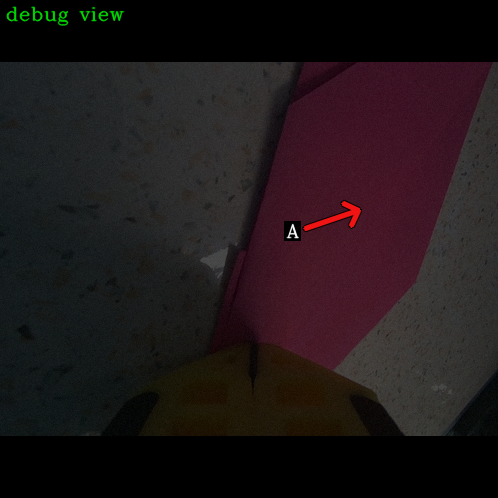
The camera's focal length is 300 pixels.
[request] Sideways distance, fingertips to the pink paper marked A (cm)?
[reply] right by 3.4
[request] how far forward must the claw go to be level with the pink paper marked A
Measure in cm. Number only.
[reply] 2.7
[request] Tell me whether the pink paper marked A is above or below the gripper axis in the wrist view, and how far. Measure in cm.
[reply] up by 3.9
